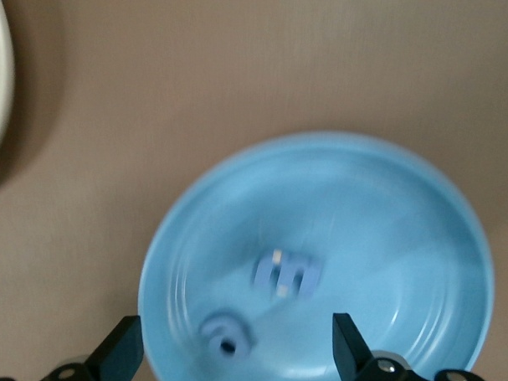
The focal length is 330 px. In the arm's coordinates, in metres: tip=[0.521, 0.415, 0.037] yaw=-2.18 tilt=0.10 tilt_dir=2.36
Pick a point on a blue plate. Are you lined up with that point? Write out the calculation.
Blue plate: pixel (349, 203)
Where the gripper would land: (241, 286)
Error right in the image: about 0.064 m
Error up in the image: about 0.052 m
Image right, in the arm's axes = (cos(yaw), sin(yaw)) = (cos(-2.18), sin(-2.18)) = (-0.572, -0.820)
Image up, in the arm's axes = (-sin(yaw), cos(yaw)) = (0.820, -0.572)
Move = error right * image right + error up * image up = 0.064 * (-0.572, -0.820) + 0.052 * (0.820, -0.572) = (0.006, -0.082) m
New position = tip + move = (0.521, 0.415) + (0.006, -0.082) = (0.527, 0.333) m
Length of the move = sqrt(0.006^2 + (-0.082)^2) = 0.082 m
Lined up (within 0.02 m)? 0.082 >= 0.02, so no
